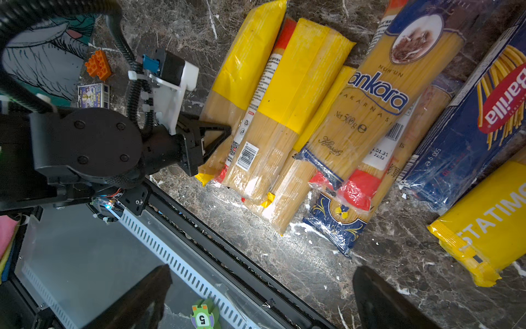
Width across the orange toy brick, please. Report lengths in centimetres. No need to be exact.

The estimated width of the orange toy brick is 6 centimetres.

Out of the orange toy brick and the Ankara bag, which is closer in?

Between the orange toy brick and the Ankara bag, the one closer to the camera is the Ankara bag.

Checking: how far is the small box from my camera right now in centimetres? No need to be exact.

From where the picture was taken, the small box is about 46 centimetres away.

